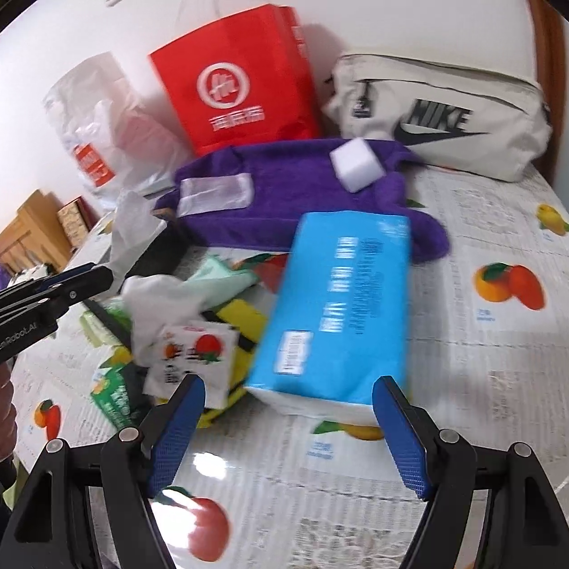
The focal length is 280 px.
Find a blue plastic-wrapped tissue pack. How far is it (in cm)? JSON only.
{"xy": [337, 302], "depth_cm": 16.6}
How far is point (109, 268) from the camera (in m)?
0.18
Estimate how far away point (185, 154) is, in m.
0.46
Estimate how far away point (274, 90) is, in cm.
32.4
